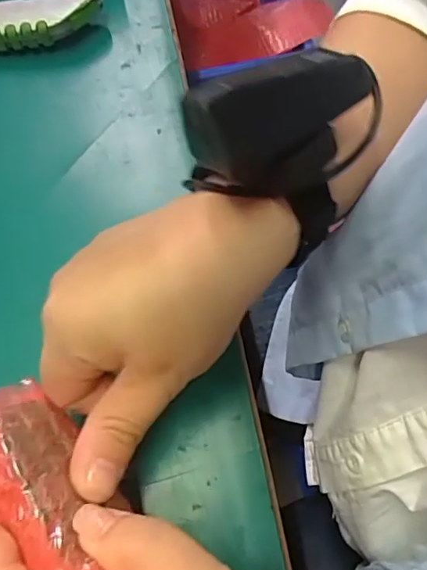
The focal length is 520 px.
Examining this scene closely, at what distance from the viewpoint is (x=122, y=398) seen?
206 mm

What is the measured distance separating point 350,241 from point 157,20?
22.8 centimetres

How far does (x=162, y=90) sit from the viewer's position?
0.343 meters

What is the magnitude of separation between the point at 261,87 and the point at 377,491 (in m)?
0.196

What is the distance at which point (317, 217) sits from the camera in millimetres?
219

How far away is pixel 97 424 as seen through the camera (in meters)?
0.204

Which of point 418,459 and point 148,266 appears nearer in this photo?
point 148,266

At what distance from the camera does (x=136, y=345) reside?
0.196m

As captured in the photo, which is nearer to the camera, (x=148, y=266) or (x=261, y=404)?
(x=148, y=266)

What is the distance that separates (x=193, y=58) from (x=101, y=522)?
0.985 m

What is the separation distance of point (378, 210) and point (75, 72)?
0.237m

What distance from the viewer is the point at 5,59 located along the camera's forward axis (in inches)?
14.11

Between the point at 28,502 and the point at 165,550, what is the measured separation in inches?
2.03

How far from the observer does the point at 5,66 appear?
35.9cm

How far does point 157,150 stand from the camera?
13.10 inches

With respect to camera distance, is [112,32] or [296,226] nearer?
[296,226]

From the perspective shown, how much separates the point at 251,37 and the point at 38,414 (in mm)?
916

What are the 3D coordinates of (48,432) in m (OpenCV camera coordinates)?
(-0.063, 0.058, 0.211)

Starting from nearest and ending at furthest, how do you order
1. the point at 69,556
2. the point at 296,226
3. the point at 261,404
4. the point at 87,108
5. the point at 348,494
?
1. the point at 69,556
2. the point at 296,226
3. the point at 348,494
4. the point at 87,108
5. the point at 261,404

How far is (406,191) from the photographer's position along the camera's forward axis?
20.8 centimetres

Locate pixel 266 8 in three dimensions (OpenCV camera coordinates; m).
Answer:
(0.095, -0.479, 0.903)

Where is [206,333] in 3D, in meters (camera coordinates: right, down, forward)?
(-0.002, 0.019, 0.204)

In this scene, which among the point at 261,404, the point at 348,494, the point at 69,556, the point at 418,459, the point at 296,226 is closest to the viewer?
the point at 69,556
